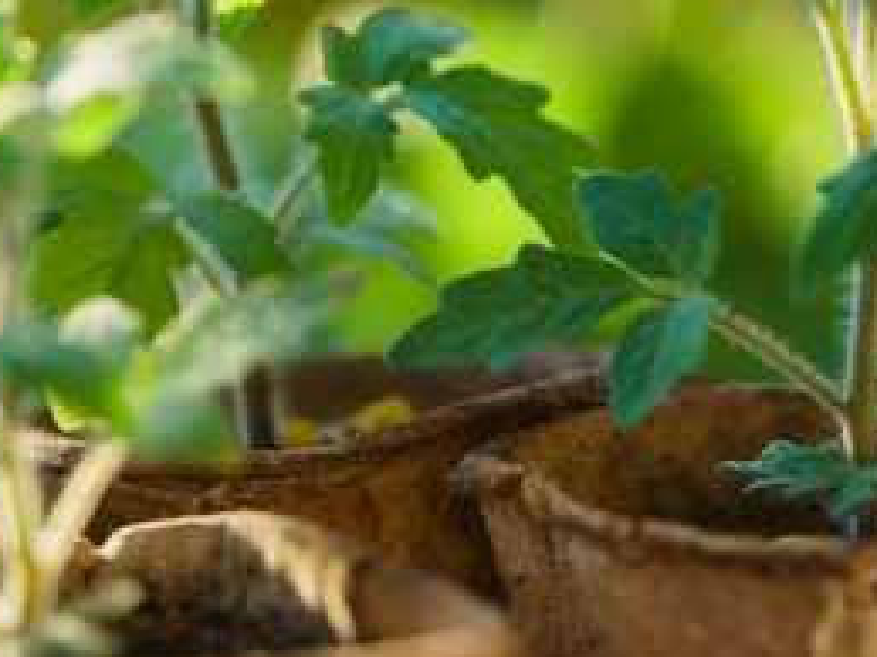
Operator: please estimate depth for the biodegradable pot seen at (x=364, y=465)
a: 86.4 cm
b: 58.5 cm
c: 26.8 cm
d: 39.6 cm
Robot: d
